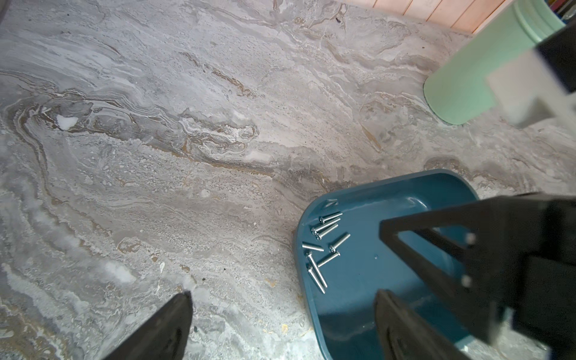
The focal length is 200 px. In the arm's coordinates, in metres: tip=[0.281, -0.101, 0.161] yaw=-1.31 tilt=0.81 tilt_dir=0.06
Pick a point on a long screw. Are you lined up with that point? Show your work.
Long screw: pixel (315, 265)
Spot straight below the gripper: (256, 272)
Gap right in the image ~ 0.069 m
Gap up in the image ~ 0.006 m
Image right, in the arm's axes = (cos(yaw), sin(yaw)) = (cos(-1.31), sin(-1.31)) = (0.258, -0.966)
Image up, in the arm's axes = (-sin(yaw), cos(yaw)) = (0.966, 0.258)
Move = gap right * image right + gap up * image up = 0.069 * (0.258, -0.966) + 0.006 * (0.966, 0.258) = (0.024, -0.065) m
Goal = tip + move = (0.281, -0.101) + (0.024, -0.065) = (0.305, -0.166) m
Length of the move = sqrt(0.024**2 + (-0.065)**2) = 0.069 m
Lined up (within 0.02 m)? 0.069 >= 0.02, so no
